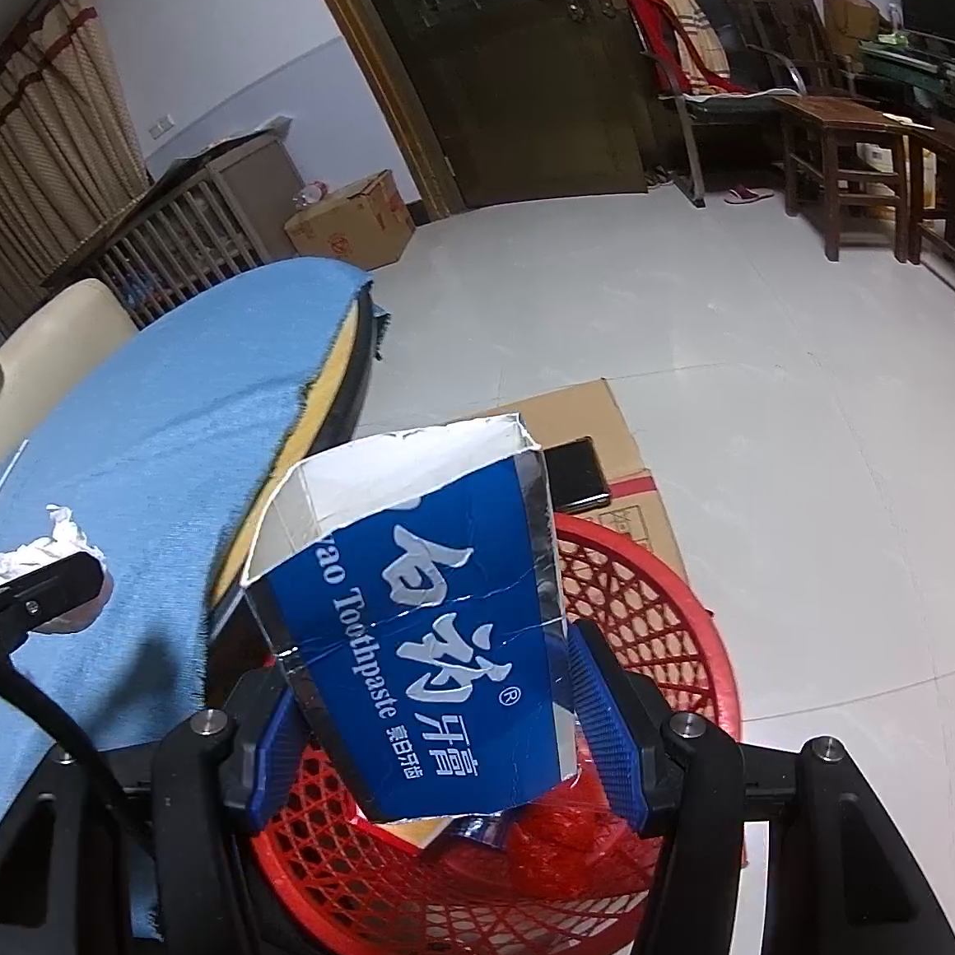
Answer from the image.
| width (the blue toothpaste box seen at column 399, row 579) | 5.4 cm |
| shallower of the cardboard box seen at column 362, row 223 and the red basket seen at column 399, row 915 | The red basket |
| the blue toothpaste box seen at column 399, row 579 depth (from camera) | 8.4 cm |
